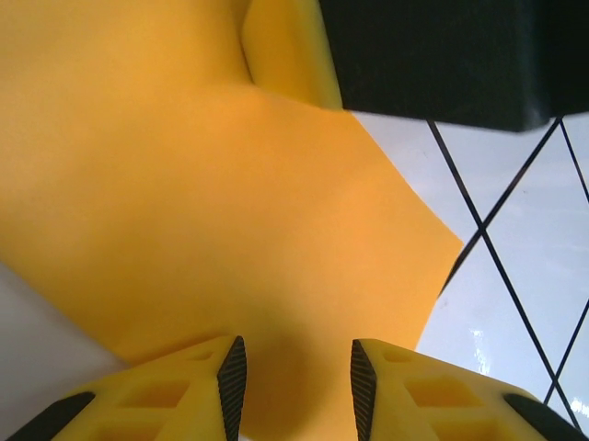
How far is the spot at pixel (201, 49) from me, looking through this camera? Use cm. Roughly is fine.

approx. 9 cm

Range to the spot at pixel (73, 234)? Use cm. Roughly is fine.

approx. 8 cm

Report the point-to-point distance between the spot at pixel (456, 186) and the spot at pixel (248, 22). Use cm. Roughly is fine.

approx. 10 cm

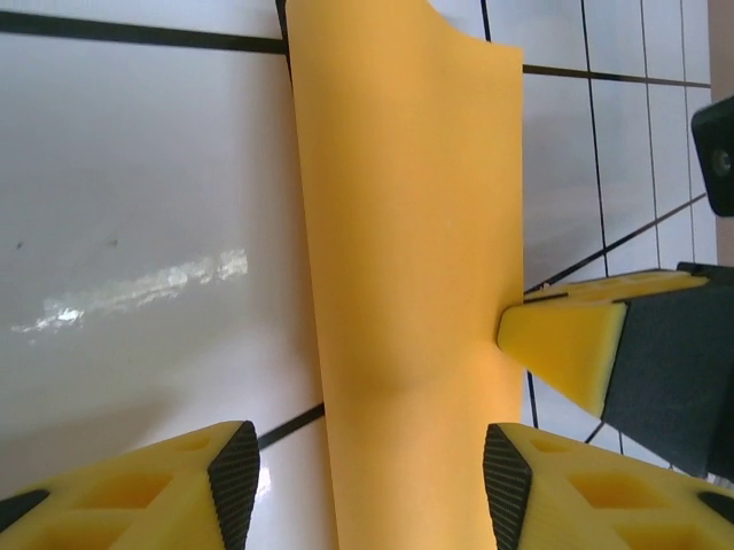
How far is the spot at pixel (258, 59) from me, looking through this camera? Use cm. Roughly is fine.

approx. 12 cm

Range to the spot at pixel (116, 358)? Use cm. Roughly is fine.

approx. 9 cm

Report the point-to-point distance between the spot at pixel (101, 287) and the spot at pixel (116, 118). Use cm. Roughly is fine.

approx. 4 cm

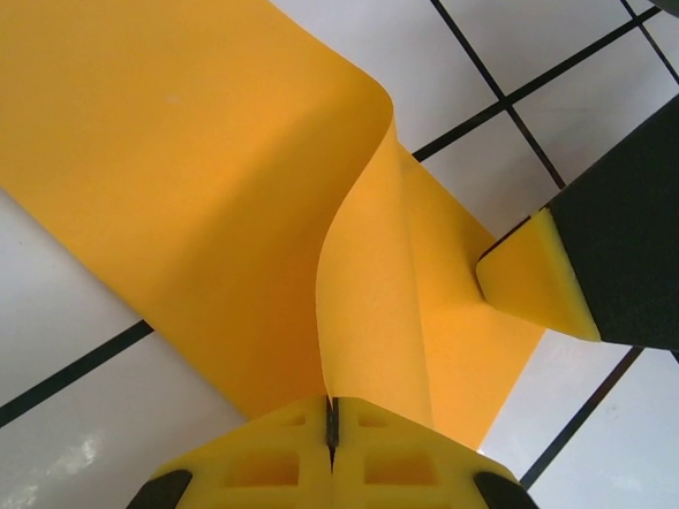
How far is the spot at pixel (582, 244) from me, looking through this camera? Use cm. Roughly is fine.

approx. 11 cm

Range to the spot at pixel (73, 2)? Use cm. Roughly is fine.

approx. 12 cm

Report the point-to-point distance between the spot at pixel (582, 244) and the spot at pixel (73, 2). Use cm. Roughly is fine.

approx. 15 cm

